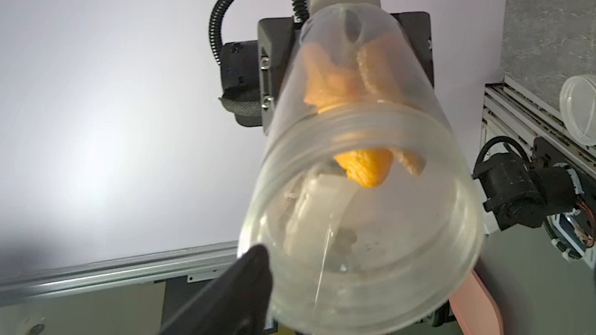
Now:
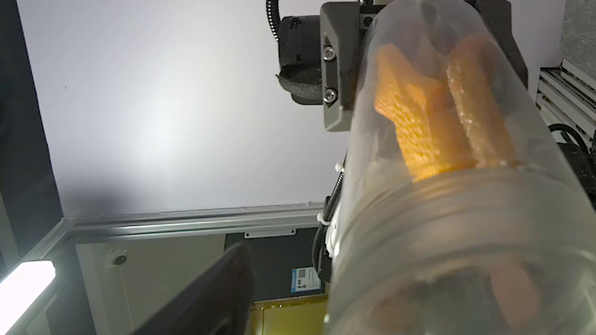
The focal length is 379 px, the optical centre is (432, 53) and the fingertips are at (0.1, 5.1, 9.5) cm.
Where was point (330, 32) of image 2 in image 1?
[266, 42]
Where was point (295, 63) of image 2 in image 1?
[238, 85]
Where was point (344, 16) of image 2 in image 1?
[278, 28]
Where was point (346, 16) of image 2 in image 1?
[279, 28]
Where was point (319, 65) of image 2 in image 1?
[259, 80]
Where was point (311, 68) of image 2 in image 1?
[254, 88]
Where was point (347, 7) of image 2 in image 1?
[281, 21]
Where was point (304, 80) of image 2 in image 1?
[247, 99]
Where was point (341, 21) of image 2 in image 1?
[275, 32]
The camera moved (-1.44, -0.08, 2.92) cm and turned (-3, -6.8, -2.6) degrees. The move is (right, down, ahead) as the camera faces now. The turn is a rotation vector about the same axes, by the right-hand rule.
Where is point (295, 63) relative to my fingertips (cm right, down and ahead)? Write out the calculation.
Same point in image 1: (238, 85)
Lens distortion: small
With the camera's turn undone = (238, 85) rotated by (3, 6.8, 2.6) degrees = (291, 57)
Disparity in y = 57 - 63 = -6 px, too small to triangulate
Depth ≈ 27.5 cm
Right of the camera = (x - centre x) * depth / focal length = (295 - 432) * 27.5 / 379 = -9.9 cm
Down from the camera = (y - centre y) * depth / focal length = (63 - 53) * 27.5 / 379 = 0.7 cm
From the fingertips = (right, down, depth) - fingertips = (-9.9, 0.7, 27.5) - (0.1, 5.1, 9.5) = (-10.0, -4.4, 18.0) cm
Would the fingertips close on that exact spot? no
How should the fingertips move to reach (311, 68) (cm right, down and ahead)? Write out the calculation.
Same point in image 1: (254, 88)
Lens distortion: small
With the camera's turn undone = (254, 88) rotated by (3, 6.8, 2.6) degrees = (306, 60)
Disparity in y = 60 - 68 = -8 px, too small to triangulate
Depth ≈ 27.7 cm
Right of the camera = (x - centre x) * depth / focal length = (311 - 432) * 27.7 / 379 = -8.8 cm
Down from the camera = (y - centre y) * depth / focal length = (68 - 53) * 27.7 / 379 = 1.1 cm
From the fingertips = (right, down, depth) - fingertips = (-8.8, 1.1, 27.7) - (0.1, 5.1, 9.5) = (-8.9, -4.0, 18.2) cm
Would the fingertips close on that exact spot? no
